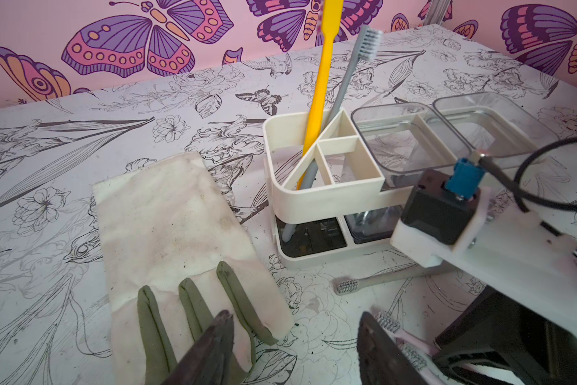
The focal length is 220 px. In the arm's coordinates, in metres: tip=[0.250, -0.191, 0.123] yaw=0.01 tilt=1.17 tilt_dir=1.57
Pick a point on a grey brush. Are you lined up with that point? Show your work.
Grey brush: at (367, 42)
Going straight down, the gripper lands at: (292, 359)
Gap right in the picture ~ 0.052 m
Gap up in the picture ~ 0.166 m
Picture right, in the arm's axes = (cos(yaw), sin(yaw)) = (cos(0.01), sin(0.01)) = (1.000, 0.010)
Picture up, in the arm's axes = (-sin(yaw), cos(yaw)) = (-0.010, 1.000)
Move = gap right * picture right + gap up * picture up = 0.052 * (1.000, 0.010) + 0.166 * (-0.010, 1.000) = (0.050, 0.167) m
Goal = tip + move = (0.250, -0.191) + (0.050, 0.167) = (0.300, -0.024) m
Distance to move = sqrt(0.050**2 + 0.167**2) = 0.174 m
Lined up (within 0.02 m)? 0.174 >= 0.02, so no
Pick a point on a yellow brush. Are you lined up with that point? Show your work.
Yellow brush: at (327, 49)
Going straight down, the gripper lands at: (292, 359)
Gap right in the picture ~ 0.021 m
Gap up in the picture ~ 0.152 m
Picture right, in the arm's axes = (cos(yaw), sin(yaw)) = (cos(0.01), sin(0.01)) = (1.000, 0.010)
Picture up, in the arm's axes = (-sin(yaw), cos(yaw)) = (-0.010, 1.000)
Move = gap right * picture right + gap up * picture up = 0.021 * (1.000, 0.010) + 0.152 * (-0.010, 1.000) = (0.019, 0.152) m
Goal = tip + move = (0.250, -0.191) + (0.019, 0.152) = (0.269, -0.039) m
Distance to move = sqrt(0.019**2 + 0.152**2) = 0.153 m
Lined up (within 0.02 m)? 0.153 >= 0.02, so no
